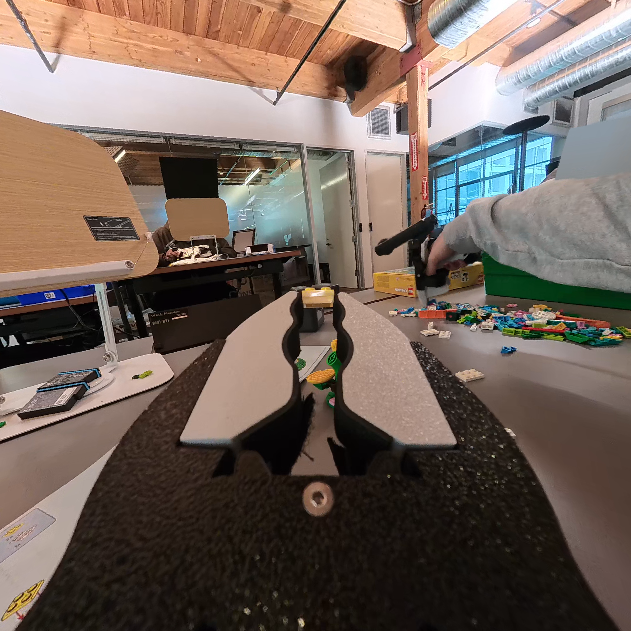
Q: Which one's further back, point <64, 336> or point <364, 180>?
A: point <364, 180>
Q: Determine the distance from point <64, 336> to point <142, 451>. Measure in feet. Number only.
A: 7.4
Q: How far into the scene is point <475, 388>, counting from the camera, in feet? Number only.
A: 0.9
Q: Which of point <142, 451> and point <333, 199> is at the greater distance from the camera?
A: point <333, 199>
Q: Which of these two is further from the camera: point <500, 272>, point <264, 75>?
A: point <264, 75>
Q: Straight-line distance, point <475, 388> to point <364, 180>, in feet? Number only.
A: 16.6
